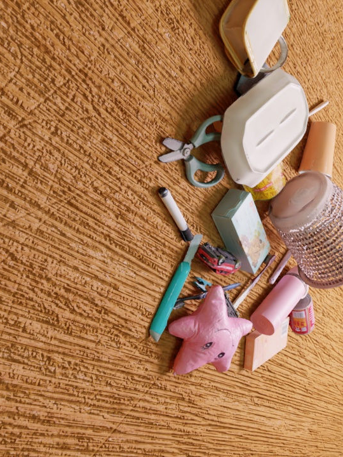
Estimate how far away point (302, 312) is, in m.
1.422
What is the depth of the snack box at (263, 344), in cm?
137.8
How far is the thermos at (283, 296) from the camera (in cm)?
136.5
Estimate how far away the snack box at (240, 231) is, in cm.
116.1
